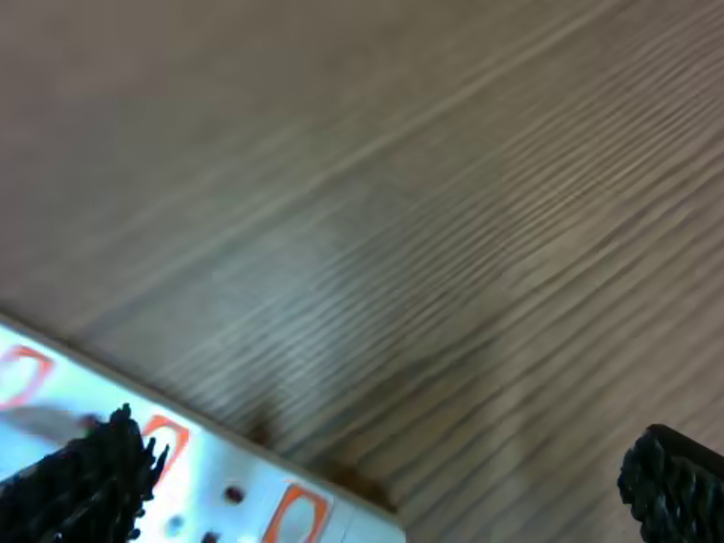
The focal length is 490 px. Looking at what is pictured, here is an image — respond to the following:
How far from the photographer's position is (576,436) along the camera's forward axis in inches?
7.86

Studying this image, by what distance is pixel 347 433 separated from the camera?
0.199m

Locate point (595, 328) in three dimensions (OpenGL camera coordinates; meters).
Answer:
(0.103, -0.025, -0.208)

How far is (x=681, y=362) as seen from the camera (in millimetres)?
206

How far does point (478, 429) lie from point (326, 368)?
6.8cm

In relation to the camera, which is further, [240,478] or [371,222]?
[371,222]

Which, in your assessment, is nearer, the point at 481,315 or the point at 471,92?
the point at 481,315

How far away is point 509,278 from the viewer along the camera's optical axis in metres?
0.212

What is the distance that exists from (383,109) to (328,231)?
0.210ft

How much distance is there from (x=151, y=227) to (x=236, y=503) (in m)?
0.117

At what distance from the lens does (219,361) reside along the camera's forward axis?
204 millimetres

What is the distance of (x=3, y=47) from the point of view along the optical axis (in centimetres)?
22.9

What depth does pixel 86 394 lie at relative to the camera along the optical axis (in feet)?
0.582

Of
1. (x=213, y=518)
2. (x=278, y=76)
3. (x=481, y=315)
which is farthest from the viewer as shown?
(x=278, y=76)

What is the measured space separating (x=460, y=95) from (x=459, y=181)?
0.043 meters

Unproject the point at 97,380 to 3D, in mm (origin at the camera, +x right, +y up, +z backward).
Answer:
(-93, -39, -180)

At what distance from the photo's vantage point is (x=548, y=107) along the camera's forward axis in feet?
0.750
